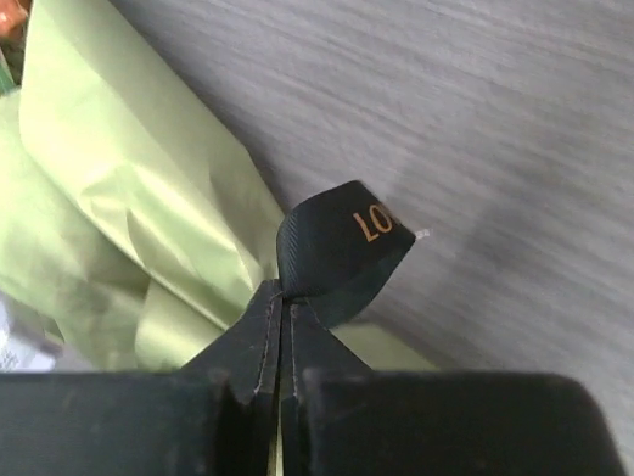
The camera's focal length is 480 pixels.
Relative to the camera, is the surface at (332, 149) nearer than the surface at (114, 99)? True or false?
false
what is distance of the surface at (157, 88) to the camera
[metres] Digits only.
0.240
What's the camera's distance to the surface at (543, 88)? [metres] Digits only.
0.237
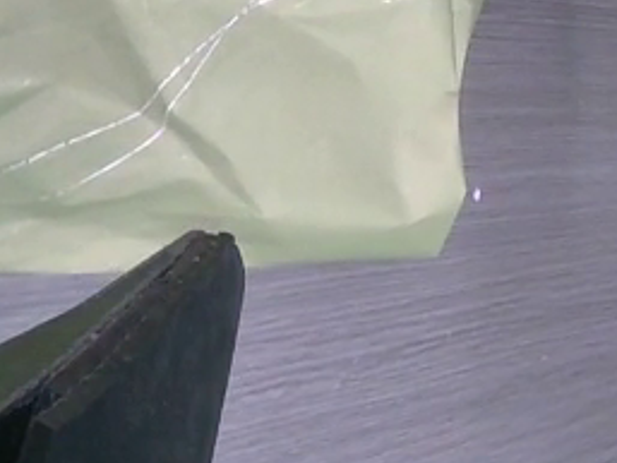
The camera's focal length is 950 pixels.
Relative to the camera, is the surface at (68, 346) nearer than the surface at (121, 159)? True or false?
true
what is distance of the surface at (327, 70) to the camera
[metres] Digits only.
0.309
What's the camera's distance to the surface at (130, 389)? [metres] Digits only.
0.106
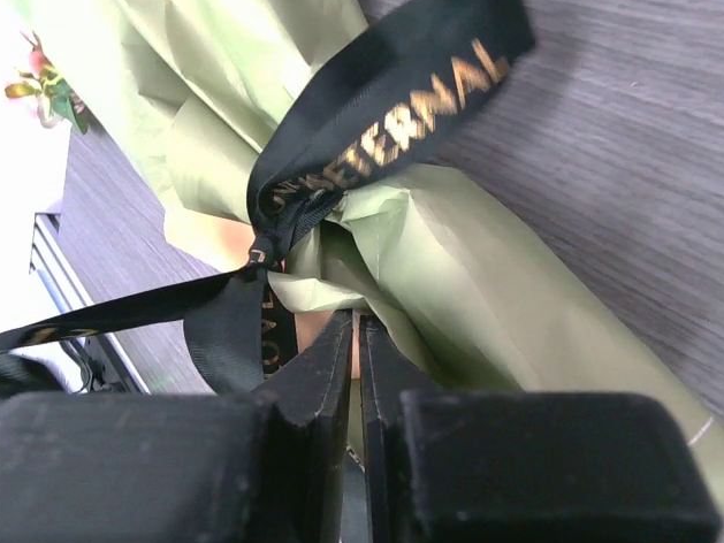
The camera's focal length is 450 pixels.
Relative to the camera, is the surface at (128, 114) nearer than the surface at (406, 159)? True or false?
false
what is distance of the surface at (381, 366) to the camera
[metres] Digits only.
0.097
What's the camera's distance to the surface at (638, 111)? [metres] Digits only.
0.141
